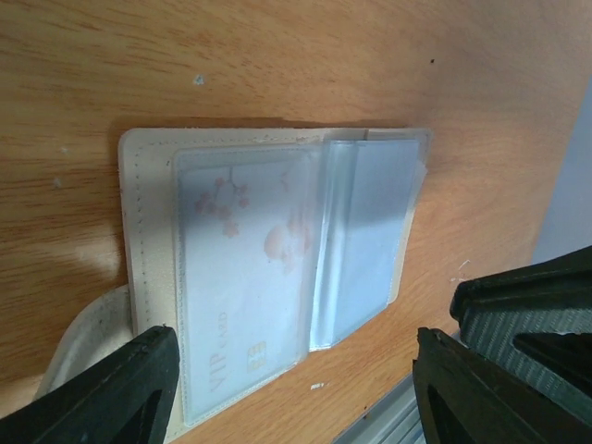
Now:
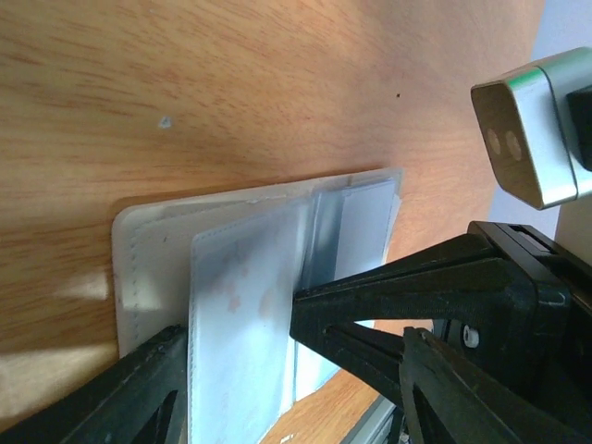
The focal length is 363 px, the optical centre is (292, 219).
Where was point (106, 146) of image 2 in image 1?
[151, 98]
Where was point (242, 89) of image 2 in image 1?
[267, 52]
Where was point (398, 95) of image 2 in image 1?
[432, 61]
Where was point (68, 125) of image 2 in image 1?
[121, 79]
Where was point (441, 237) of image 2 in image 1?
[489, 213]
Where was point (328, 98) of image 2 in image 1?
[354, 62]
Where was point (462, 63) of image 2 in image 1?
[511, 27]
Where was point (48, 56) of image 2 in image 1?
[106, 24]
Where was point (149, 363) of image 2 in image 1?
on the gripper
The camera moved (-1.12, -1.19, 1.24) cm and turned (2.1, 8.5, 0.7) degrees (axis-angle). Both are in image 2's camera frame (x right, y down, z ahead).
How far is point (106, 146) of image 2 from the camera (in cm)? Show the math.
Match in image 1: (151, 98)
Lens distortion: small
Corrected for the turn = (151, 98) rotated by (-2.1, -8.5, -0.7) degrees = (85, 107)
Shift in y = 107 - 146 = -39 px
Pixels from centre = 107 - 219 = -112 px
Depth = (focal length × move down - pixels from centre × move ahead) / shift = (363 × (-1.19) - (-112) × 1.24) / (-39) = (-431.97 - (-138.88)) / (-39) = -293.09 / (-39) = 7.5 cm
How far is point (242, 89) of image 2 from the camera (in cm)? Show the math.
Match in image 1: (267, 52)
Lens distortion: small
Corrected for the turn = (267, 52) rotated by (-2.1, -8.5, -0.7) degrees = (211, 65)
Shift in x = 211 - 242 = -31 px
Pixels from centre = 211 - 292 = -81 px
Depth = (focal length × move right - pixels from centre × move ahead) / shift = (363 × (-1.12) - (-81) × 1.24) / (-31) = (-406.56 - (-100.44)) / (-31) = -306.12 / (-31) = 9.9 cm
